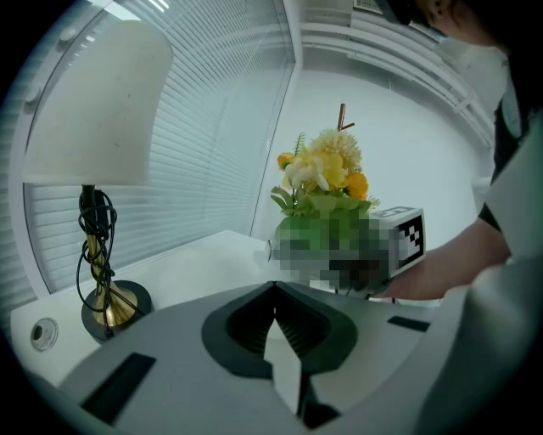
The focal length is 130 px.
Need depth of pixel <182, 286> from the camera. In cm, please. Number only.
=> 23.4
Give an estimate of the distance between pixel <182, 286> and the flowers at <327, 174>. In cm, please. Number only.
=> 34.6
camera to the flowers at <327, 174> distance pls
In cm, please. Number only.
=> 12.5
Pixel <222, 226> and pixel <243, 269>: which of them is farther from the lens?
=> pixel <222, 226>
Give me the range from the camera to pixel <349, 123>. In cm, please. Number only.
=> 101.6
